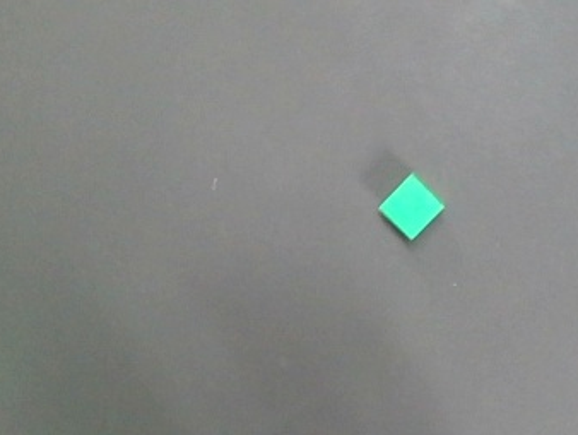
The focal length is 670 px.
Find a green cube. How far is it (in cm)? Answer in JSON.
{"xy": [411, 206], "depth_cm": 52.6}
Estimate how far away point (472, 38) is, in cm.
49.8
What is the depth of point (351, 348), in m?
0.568
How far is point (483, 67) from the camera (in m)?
0.503
